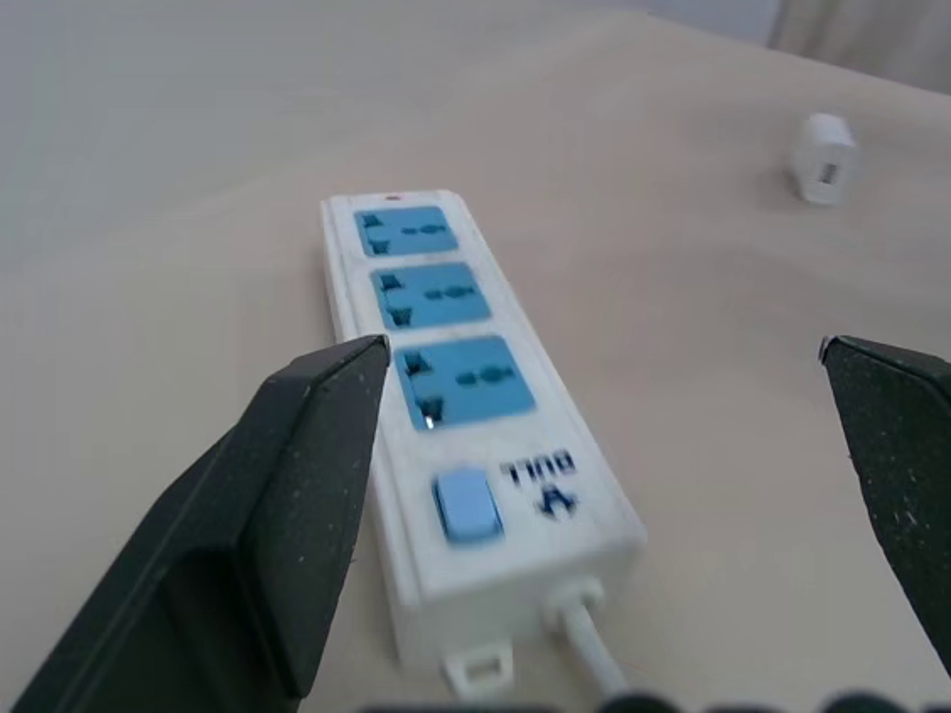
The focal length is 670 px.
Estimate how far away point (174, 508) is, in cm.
6.2
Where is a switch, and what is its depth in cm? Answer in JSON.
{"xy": [464, 504], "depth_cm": 15.0}
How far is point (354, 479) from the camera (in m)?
0.088
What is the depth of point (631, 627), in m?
0.165
